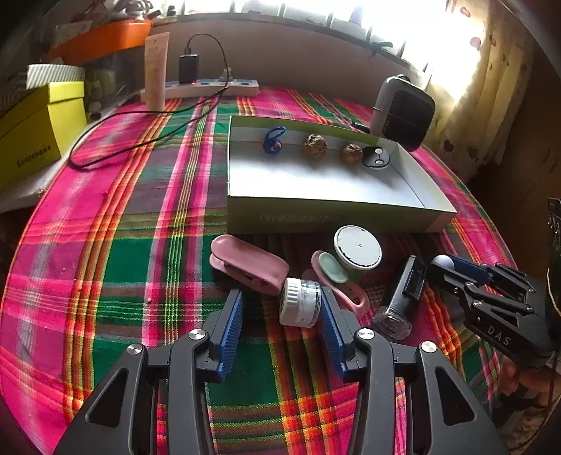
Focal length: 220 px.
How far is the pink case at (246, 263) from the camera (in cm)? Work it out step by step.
Actual size ≈ 2.2 cm
Edge pixels: (239, 281), (255, 246)
Size in pixels = √((255 - 239)² + (281 - 246)²) = 38 px
Distance = focal length × actual size / size in pixels = 220 × 2.2 / 38 = 12.7 cm
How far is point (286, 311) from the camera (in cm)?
10.7
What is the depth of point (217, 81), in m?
0.357
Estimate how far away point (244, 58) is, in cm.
43.2
